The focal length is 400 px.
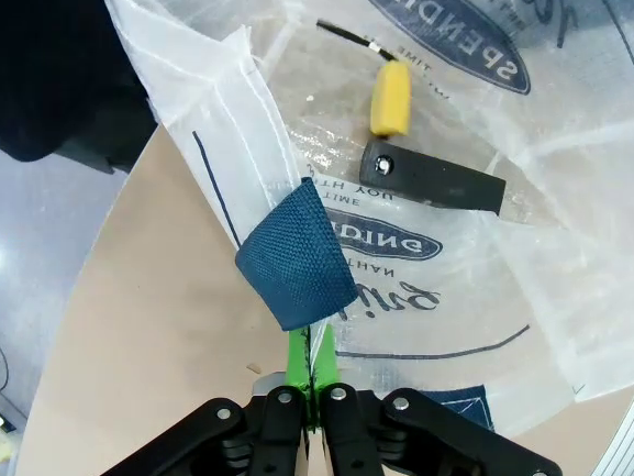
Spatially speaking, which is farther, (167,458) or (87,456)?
(87,456)

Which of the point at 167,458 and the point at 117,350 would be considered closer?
the point at 167,458

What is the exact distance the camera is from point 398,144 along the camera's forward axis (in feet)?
1.03

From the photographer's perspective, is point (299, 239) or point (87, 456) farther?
point (87, 456)

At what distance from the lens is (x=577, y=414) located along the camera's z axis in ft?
1.09

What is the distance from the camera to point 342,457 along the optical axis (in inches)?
3.34

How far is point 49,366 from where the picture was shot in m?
0.33

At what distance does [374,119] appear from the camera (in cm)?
30.9

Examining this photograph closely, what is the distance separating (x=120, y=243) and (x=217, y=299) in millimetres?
108

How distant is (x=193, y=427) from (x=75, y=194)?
1.47m

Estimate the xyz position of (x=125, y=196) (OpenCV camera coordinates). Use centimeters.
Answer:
(-18.0, -4.0, 34.3)

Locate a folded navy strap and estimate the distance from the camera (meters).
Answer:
[297,269], 0.128 meters

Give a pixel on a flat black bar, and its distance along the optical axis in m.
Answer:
(432, 181), 0.300 m

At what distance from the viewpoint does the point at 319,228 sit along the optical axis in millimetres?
123

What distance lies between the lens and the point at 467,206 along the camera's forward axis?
30.4cm

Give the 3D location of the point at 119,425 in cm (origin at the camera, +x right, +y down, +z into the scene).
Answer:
(-19.7, 18.5, 33.0)

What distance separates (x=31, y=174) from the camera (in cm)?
126.8

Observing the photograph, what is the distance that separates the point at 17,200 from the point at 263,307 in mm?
1485

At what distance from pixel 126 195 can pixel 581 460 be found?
0.56 m
